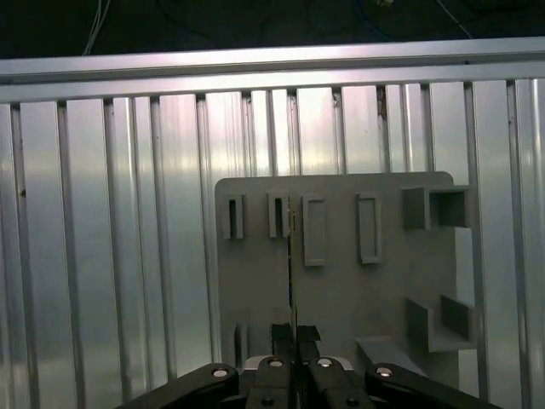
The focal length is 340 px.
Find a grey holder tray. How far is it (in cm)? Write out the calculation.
Position in the image: (375, 259)
Edges: (219, 279), (455, 279)
Size in the image = 455 − 219 = 236 px
Actual size ≈ 20.4 cm
Distance from the camera = focal length × actual size / size in the image = 340 × 20.4 / 236 = 29.4 cm
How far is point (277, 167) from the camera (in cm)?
29.5
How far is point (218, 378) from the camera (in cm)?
10.0
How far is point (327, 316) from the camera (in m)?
0.288
